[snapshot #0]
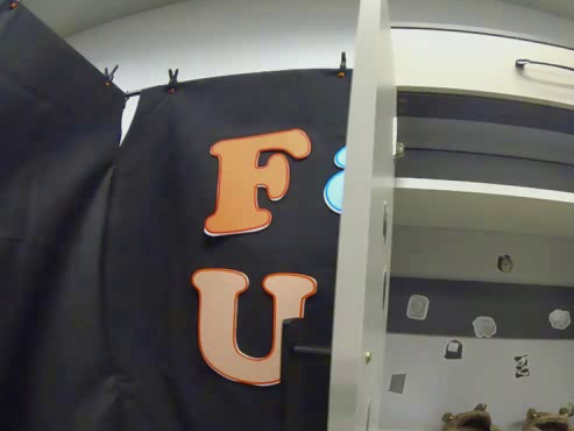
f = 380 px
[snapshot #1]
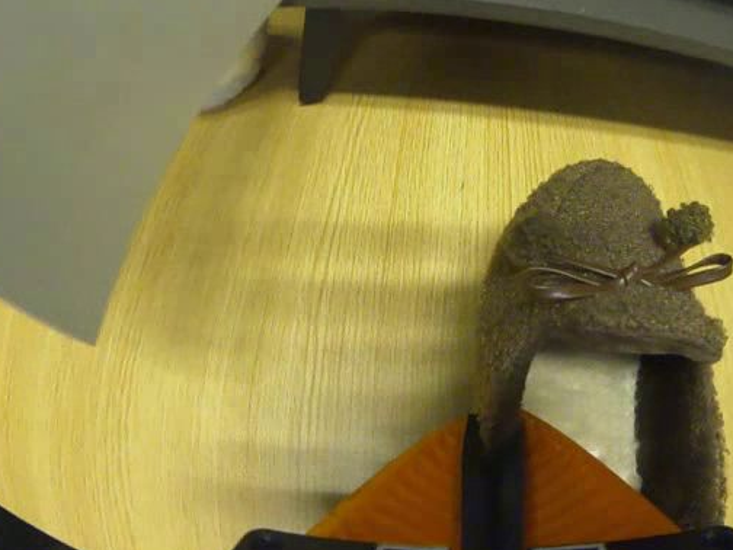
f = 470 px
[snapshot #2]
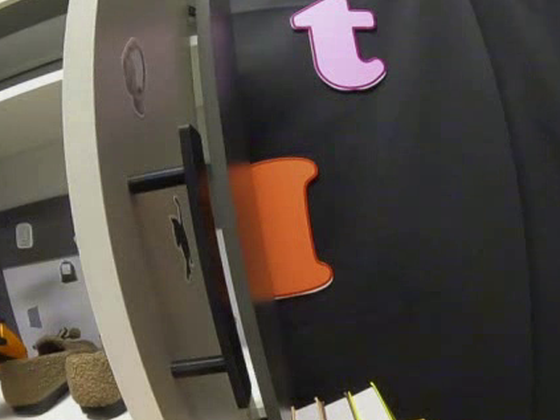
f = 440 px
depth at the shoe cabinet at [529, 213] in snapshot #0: 487 millimetres.
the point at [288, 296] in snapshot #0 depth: 834 millimetres.
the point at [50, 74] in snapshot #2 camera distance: 484 millimetres.
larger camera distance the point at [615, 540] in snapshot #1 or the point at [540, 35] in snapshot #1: The point at [540, 35] in snapshot #1.
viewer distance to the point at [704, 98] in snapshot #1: 325 millimetres.
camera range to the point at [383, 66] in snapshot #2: 911 millimetres.
